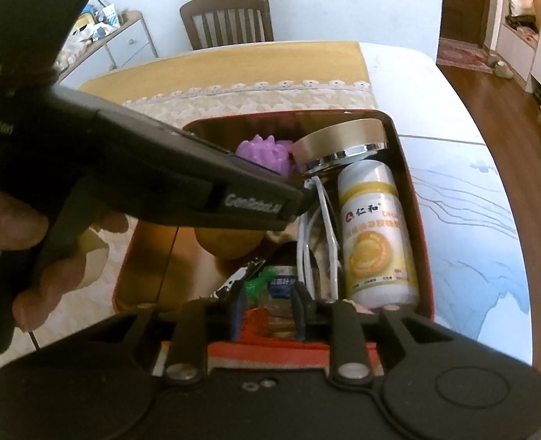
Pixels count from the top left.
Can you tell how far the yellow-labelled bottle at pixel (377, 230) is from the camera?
162 mm.
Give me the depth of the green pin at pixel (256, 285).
188 mm.
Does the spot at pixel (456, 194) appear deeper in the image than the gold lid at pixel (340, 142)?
Yes.
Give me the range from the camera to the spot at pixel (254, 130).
245 mm.
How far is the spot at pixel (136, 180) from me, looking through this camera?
66 mm.
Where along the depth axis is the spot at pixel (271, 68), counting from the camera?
407 mm.
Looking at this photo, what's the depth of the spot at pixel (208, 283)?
216 mm.
